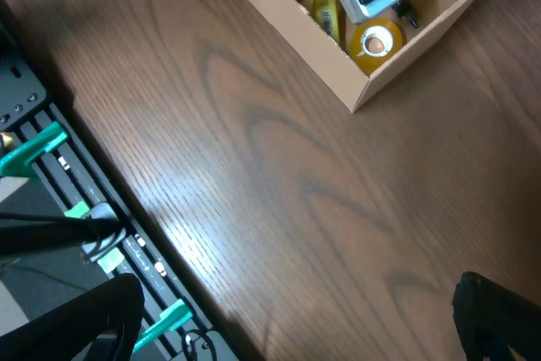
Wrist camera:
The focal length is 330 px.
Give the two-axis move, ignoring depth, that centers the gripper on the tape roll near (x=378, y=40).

Right 9.0 centimetres; up 6.2 centimetres.

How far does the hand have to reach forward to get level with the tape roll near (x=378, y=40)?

31.5 centimetres.

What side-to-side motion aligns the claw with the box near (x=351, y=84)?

Right 5.1 centimetres.

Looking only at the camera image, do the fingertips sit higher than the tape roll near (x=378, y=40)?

No.

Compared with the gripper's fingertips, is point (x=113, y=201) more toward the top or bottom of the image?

Top.

